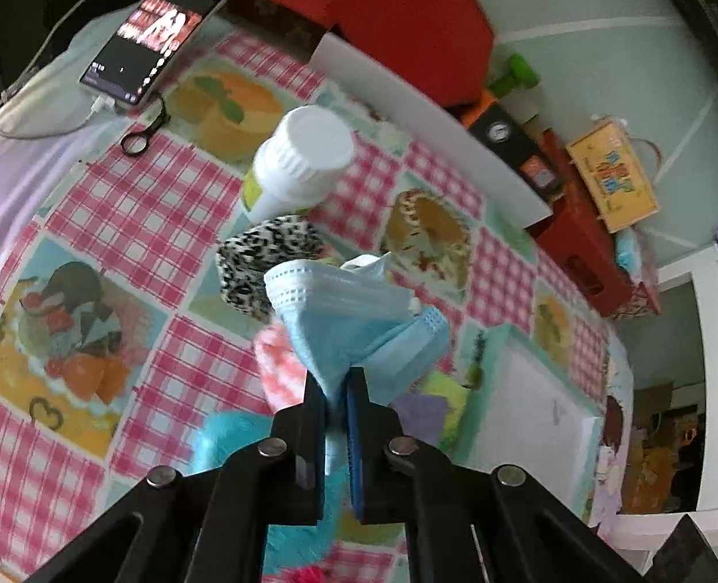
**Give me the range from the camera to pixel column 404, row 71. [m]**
About 0.375 m

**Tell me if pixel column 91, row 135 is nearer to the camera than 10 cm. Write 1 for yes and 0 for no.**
0

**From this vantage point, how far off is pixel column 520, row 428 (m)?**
About 0.365 m

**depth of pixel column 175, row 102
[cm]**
About 25.7 cm

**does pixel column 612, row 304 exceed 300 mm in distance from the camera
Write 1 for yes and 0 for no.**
1

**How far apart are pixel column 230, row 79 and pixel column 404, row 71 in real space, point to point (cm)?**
About 21.2 cm

